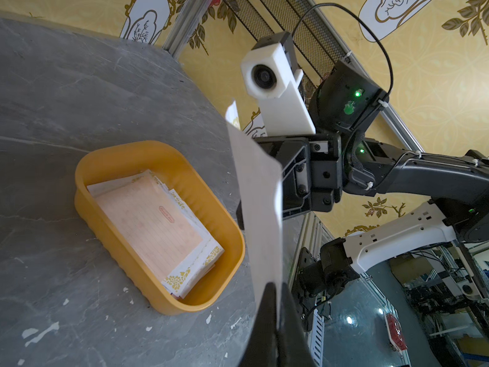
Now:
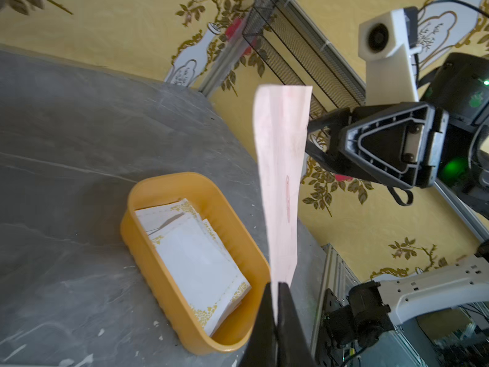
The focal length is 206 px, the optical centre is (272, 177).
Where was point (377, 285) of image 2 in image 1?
[343, 241]
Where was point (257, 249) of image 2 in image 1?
[230, 217]
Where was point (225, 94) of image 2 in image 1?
[194, 53]
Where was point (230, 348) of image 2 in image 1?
[202, 306]
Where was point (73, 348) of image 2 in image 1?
[36, 318]
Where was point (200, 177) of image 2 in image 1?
[164, 146]
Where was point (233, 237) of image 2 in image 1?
[204, 205]
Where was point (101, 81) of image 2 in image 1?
[37, 36]
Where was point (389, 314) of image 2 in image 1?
[351, 265]
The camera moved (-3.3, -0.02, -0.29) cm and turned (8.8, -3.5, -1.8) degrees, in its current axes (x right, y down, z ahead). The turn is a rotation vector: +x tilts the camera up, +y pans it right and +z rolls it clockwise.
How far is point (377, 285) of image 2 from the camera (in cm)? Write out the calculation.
Match in image 1: (343, 241)
Lens distortion: small, but non-square pixels can throw off triangulation
Depth by eye ≈ 43.0 cm
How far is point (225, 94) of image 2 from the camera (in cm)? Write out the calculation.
Match in image 1: (194, 53)
Lens distortion: small, but non-square pixels can throw off triangulation
Depth by eye ≈ 79.3 cm
